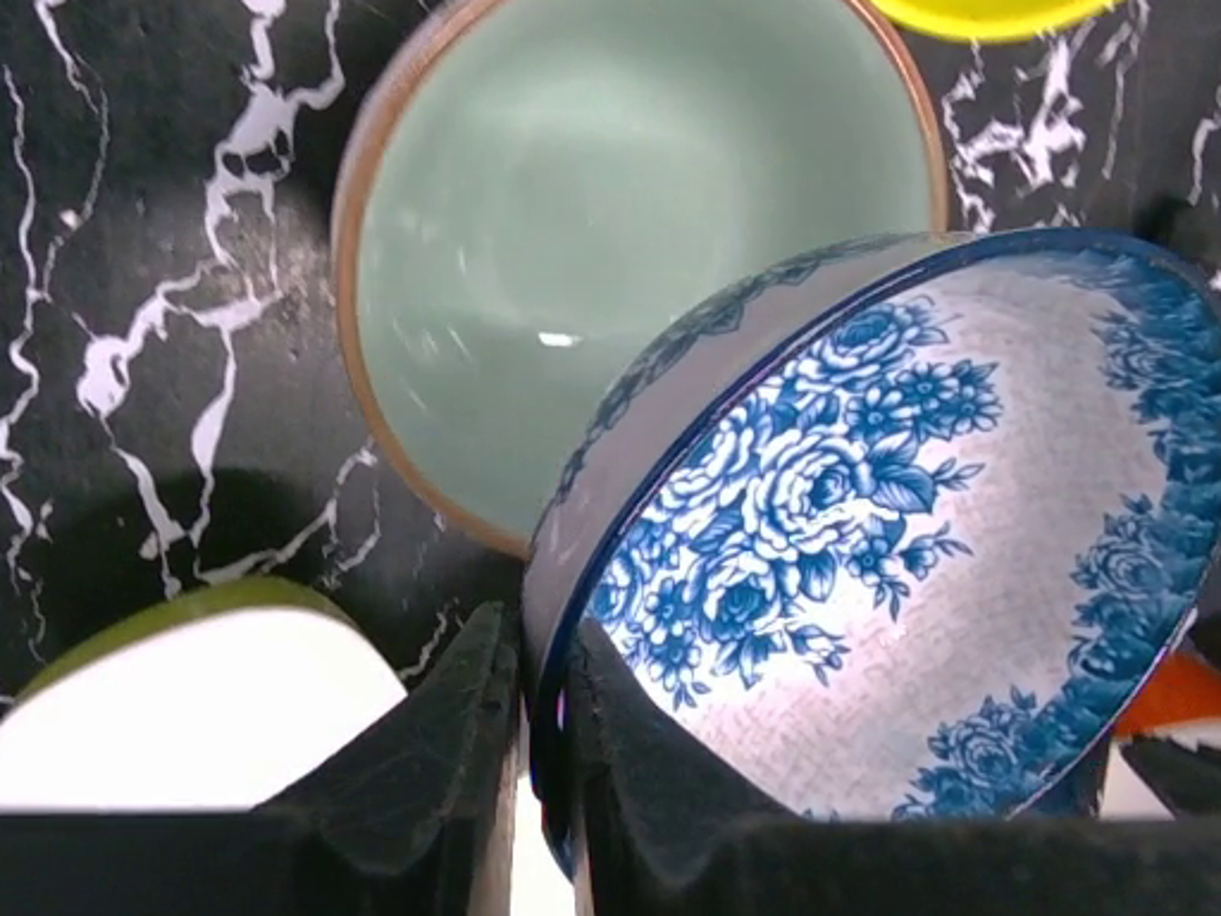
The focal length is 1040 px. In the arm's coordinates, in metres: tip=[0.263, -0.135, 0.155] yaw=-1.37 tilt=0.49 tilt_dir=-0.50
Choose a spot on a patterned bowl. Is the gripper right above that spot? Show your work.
Patterned bowl: pixel (881, 528)
Where the gripper would land: (450, 463)
Error right in the image ≈ 0.068 m
Error up in the image ≈ -0.004 m
Image right, in the arm's axes = (cos(yaw), sin(yaw)) = (cos(-1.37), sin(-1.37)) = (0.199, -0.980)
Image up, in the arm's axes = (-sin(yaw), cos(yaw)) = (0.980, 0.199)
Move = error right × image right + error up × image up = 0.068 × (0.199, -0.980) + (-0.004) × (0.980, 0.199) = (0.010, -0.067) m
Goal = tip + move = (0.263, -0.135) + (0.010, -0.067) = (0.273, -0.202) m
Distance to move = √(0.010² + (-0.067)²) = 0.068 m
Lined up (within 0.02 m)? 0.068 ≥ 0.02, so no
